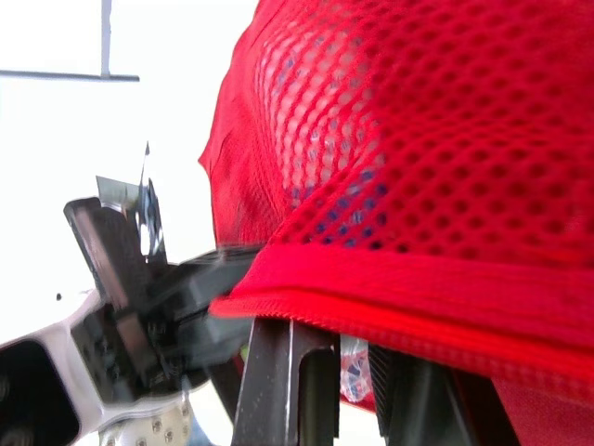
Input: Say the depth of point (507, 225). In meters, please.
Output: About 0.067 m from the camera.
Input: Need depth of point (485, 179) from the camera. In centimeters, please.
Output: About 7.1 cm.
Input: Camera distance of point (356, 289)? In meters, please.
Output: 0.063 m or so.
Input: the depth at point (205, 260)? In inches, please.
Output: The camera is 4.7 in from point (205, 260).
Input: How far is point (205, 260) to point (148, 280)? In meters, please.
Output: Just about 0.032 m.
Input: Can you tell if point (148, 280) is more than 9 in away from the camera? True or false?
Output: false
